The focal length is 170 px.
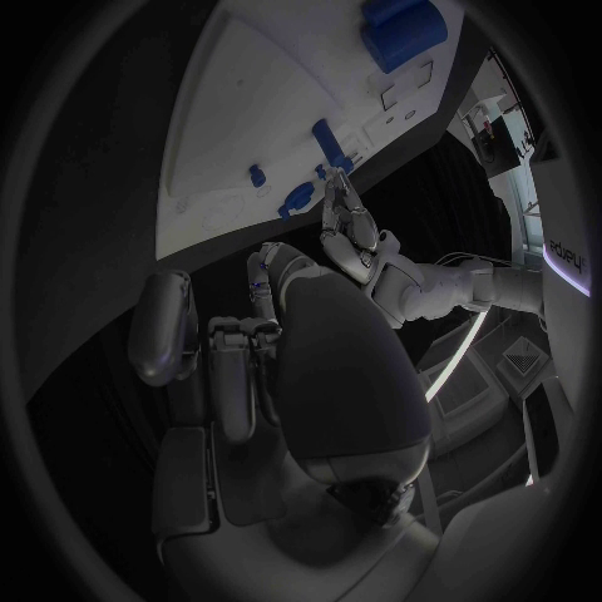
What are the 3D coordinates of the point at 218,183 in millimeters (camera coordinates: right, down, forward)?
(-66, -80, 123)

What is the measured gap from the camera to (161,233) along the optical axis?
13.8 cm

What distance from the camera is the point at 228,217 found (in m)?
0.217

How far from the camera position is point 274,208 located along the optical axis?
0.971 ft

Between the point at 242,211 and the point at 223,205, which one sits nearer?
the point at 223,205

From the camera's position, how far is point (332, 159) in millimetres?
132

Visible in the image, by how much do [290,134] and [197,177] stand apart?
8.5 centimetres

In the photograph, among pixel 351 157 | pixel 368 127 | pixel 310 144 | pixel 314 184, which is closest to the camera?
pixel 310 144

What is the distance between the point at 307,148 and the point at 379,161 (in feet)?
1.151

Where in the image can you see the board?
[251, 102]

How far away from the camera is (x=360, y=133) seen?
19.4cm

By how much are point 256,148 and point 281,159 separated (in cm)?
4.3

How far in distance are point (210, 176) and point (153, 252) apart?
12.2 centimetres

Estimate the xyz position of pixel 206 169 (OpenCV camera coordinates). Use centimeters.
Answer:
(-6.6, -7.7, 10.0)

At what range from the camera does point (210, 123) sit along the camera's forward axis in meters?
0.070

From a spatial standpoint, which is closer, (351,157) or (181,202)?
(181,202)

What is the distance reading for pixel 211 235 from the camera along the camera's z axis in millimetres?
222

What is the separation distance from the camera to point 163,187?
98mm
